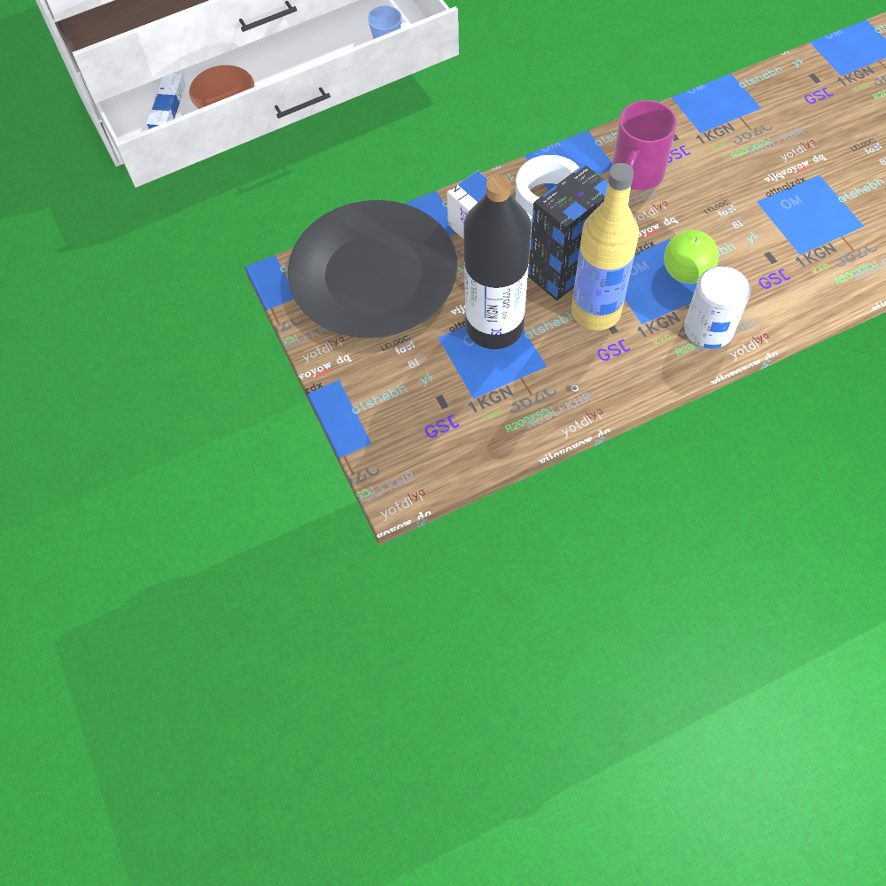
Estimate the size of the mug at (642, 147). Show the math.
True size ~ 13.7 cm
Edge pixels: (632, 189), (653, 101)
Size in pixels = sqrt((653 - 632)**2 + (189 - 101)**2) = 90 px
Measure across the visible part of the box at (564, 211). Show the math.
True size ~ 19.2 cm
Edge pixels: (539, 285), (581, 165)
Size in pixels = sqrt((581 - 539)**2 + (285 - 165)**2) = 127 px
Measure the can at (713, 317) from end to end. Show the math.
True size ~ 12.3 cm
Edge pixels: (704, 347), (730, 267)
Size in pixels = sqrt((730 - 704)**2 + (347 - 267)**2) = 84 px
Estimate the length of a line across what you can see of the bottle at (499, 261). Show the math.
True size ~ 8.5 cm
Edge pixels: (464, 261), (528, 261)
Size in pixels = 528 - 464 = 64 px
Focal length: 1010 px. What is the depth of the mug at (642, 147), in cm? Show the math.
Distance = focal length * true size / size in pixels = 1010 * 13.7 / 90 = 153.7 cm
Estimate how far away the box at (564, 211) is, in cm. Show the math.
Distance = focal length * true size / size in pixels = 1010 * 19.2 / 127 = 152.7 cm
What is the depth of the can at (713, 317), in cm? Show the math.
Distance = focal length * true size / size in pixels = 1010 * 12.3 / 84 = 147.9 cm
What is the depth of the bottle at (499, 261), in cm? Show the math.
Distance = focal length * true size / size in pixels = 1010 * 8.5 / 64 = 134.1 cm
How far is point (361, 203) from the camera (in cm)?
160.9
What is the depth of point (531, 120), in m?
2.617
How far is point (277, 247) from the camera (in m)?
2.453
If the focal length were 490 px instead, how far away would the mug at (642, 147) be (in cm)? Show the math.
Distance = focal length * true size / size in pixels = 490 * 13.7 / 90 = 74.6 cm
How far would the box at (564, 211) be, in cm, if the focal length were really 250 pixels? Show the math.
Distance = focal length * true size / size in pixels = 250 * 19.2 / 127 = 37.8 cm
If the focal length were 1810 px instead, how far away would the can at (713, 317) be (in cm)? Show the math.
Distance = focal length * true size / size in pixels = 1810 * 12.3 / 84 = 265.0 cm
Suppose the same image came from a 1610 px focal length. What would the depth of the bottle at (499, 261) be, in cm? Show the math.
Distance = focal length * true size / size in pixels = 1610 * 8.5 / 64 = 213.8 cm
